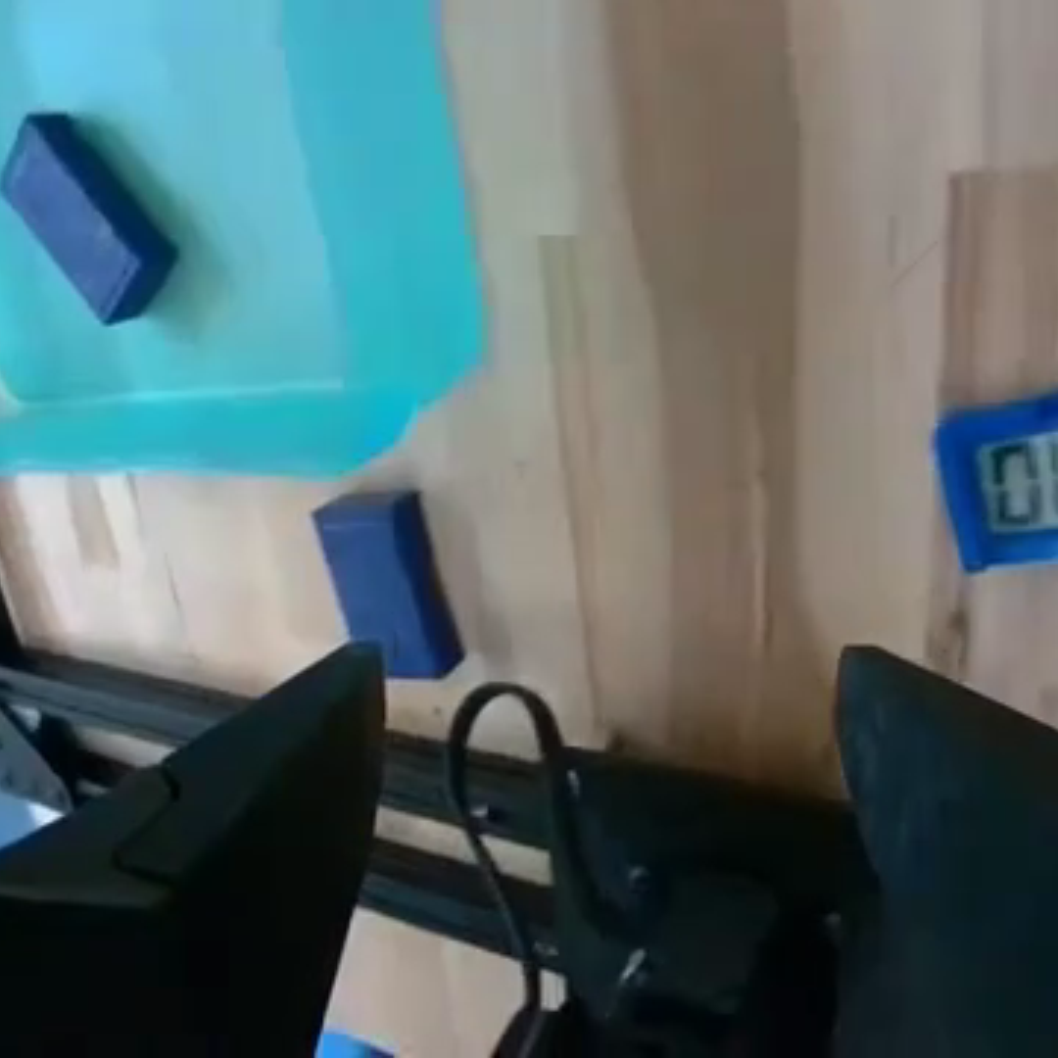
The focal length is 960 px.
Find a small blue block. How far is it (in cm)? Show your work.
Position in the image: (371, 527)
Opposite edges: (362, 494), (414, 678)
Span in the image = sqrt((414 - 362)^2 + (678 - 494)^2) = 191 px
Actual span ≈ 6.4 cm
Distance from the camera = focal length * actual span / span in the image = 960 * 6.4 / 191 = 32.2 cm
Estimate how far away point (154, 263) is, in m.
0.31
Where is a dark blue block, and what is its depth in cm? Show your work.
Position in the image: (110, 248)
Opposite edges: (17, 136), (149, 297)
Span in the image = sqrt((149 - 17)^2 + (297 - 136)^2) = 208 px
Actual span ≈ 6.5 cm
Distance from the camera = focal length * actual span / span in the image = 960 * 6.5 / 208 = 30.0 cm
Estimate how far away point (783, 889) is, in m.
0.27
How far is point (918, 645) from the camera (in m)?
0.25
